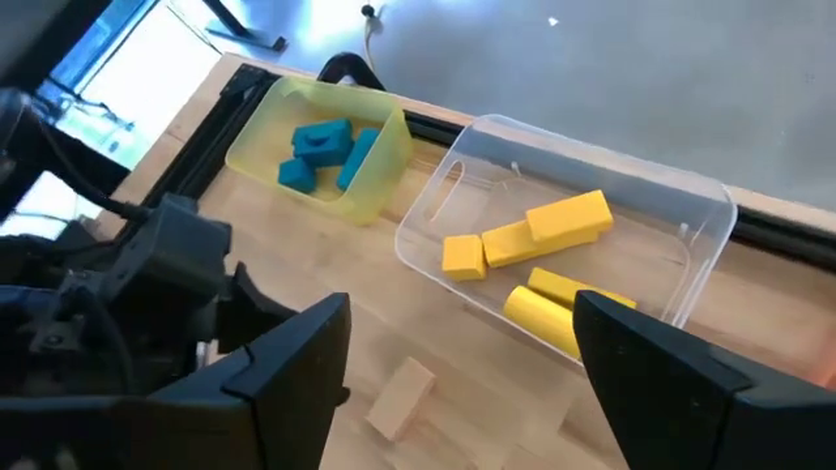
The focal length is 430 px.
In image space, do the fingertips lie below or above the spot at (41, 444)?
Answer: Above.
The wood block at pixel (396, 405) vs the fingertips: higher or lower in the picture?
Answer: Lower.
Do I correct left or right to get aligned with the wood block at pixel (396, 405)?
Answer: left
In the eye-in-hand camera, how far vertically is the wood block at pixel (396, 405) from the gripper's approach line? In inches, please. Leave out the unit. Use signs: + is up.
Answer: -7.6
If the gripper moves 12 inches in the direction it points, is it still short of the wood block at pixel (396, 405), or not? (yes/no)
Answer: No.
